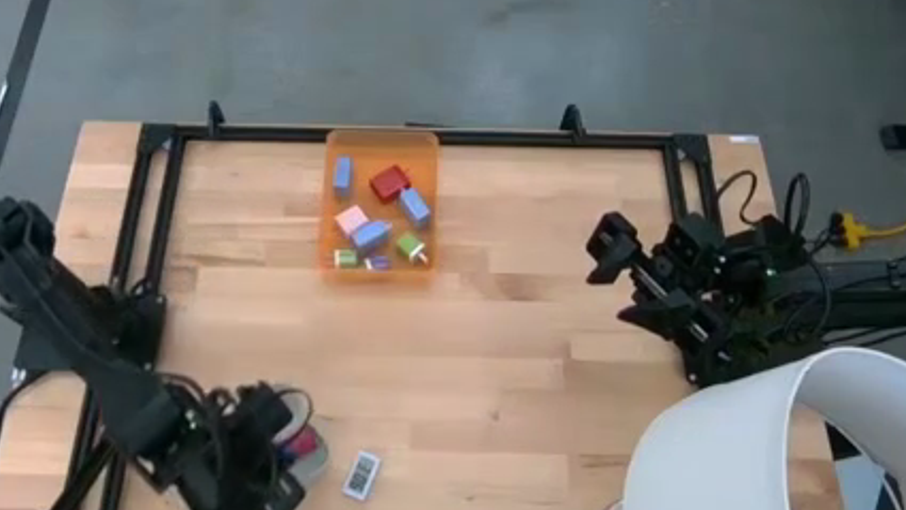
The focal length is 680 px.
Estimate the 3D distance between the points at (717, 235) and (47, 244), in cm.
68.7
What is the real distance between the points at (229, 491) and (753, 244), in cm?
59.4
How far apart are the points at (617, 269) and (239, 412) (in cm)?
45.0
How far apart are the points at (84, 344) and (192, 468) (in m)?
0.152
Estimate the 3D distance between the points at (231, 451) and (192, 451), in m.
0.076
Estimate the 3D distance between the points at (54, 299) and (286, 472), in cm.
29.5
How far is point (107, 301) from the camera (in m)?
0.895
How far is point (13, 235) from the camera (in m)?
0.679
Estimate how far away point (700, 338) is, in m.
0.728
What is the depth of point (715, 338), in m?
0.694
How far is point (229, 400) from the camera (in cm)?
79.6
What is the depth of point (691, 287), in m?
0.755
